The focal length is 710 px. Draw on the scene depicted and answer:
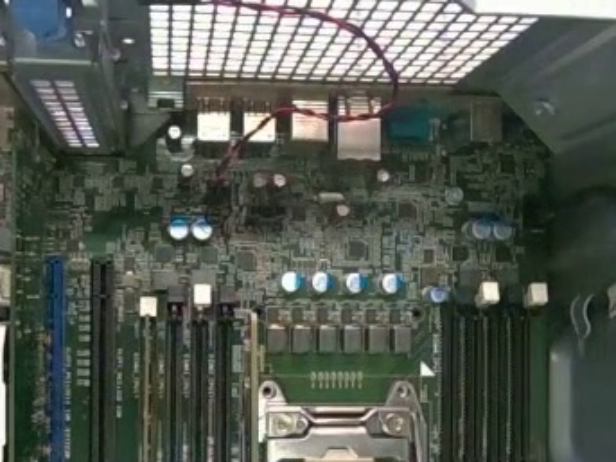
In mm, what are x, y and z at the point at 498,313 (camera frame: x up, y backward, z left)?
(-35, -305, -78)

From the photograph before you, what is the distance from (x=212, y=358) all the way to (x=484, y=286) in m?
0.111

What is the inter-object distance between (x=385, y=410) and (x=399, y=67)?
5.29 inches

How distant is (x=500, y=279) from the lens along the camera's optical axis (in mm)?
309

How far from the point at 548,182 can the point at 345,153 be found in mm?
97

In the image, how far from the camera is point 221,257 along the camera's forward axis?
290mm

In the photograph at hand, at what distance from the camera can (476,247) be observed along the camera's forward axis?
312 millimetres

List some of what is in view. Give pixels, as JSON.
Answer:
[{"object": "ram", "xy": [254, 416]}]

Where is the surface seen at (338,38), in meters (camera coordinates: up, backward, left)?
(0.058, -0.227, -0.009)

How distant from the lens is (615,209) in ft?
0.904

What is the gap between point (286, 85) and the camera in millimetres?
267

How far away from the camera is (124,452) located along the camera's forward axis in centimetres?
27.4

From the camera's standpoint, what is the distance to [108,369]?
0.273 meters

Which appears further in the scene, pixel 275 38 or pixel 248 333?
pixel 248 333

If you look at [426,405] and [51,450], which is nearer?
[51,450]

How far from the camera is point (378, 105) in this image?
0.922ft

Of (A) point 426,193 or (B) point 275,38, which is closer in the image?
(B) point 275,38

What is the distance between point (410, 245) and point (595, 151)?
7.7 cm
